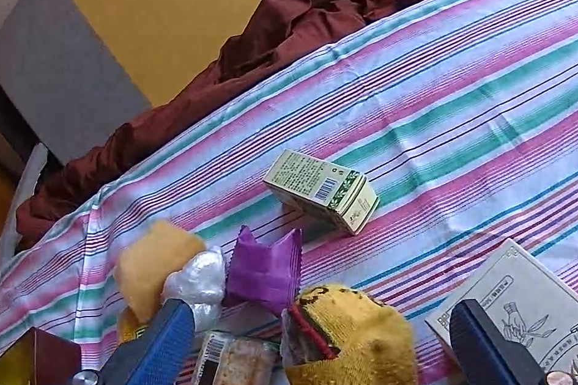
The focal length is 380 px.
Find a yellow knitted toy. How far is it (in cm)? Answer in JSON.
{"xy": [364, 379], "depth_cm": 15.4}
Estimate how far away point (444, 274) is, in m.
0.198
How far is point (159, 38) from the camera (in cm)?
76.9
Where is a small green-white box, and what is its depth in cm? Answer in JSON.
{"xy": [337, 194], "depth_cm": 22.3}
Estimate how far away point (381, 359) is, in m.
0.157
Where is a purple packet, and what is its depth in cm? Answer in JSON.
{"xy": [262, 274], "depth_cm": 21.2}
